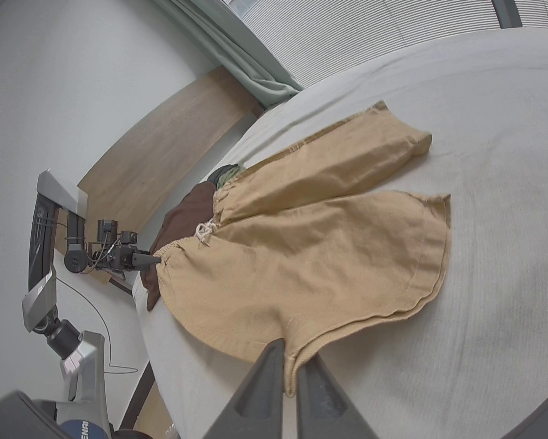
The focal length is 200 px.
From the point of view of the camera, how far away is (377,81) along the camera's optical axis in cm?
48.5

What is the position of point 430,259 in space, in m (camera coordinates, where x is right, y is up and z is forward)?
(0.121, -0.029, 0.124)

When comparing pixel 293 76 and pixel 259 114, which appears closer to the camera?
pixel 293 76

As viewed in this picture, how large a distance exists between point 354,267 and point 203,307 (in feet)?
0.68

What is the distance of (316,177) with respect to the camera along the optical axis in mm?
266

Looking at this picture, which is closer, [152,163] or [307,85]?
[152,163]

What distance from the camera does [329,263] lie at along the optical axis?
18.8cm

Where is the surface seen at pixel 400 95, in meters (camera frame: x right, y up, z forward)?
(0.265, 0.275, 0.342)

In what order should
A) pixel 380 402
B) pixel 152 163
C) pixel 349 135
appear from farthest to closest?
pixel 152 163, pixel 349 135, pixel 380 402

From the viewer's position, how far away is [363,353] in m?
0.12

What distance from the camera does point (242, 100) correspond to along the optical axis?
128.5 cm

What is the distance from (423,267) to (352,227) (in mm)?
81

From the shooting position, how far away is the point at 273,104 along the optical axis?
1.28m

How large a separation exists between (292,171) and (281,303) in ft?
0.73

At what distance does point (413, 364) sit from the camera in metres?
0.09

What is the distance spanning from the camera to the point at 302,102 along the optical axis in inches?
33.43

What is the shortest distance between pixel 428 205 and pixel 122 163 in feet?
3.83

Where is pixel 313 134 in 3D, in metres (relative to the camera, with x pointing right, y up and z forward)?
(0.085, 0.190, 0.423)

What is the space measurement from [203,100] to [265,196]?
3.794 ft

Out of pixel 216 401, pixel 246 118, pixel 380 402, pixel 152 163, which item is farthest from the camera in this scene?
pixel 246 118

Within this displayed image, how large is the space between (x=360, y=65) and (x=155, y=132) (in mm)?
1112

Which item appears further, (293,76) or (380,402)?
(293,76)

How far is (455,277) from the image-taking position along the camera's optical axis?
10.9 centimetres
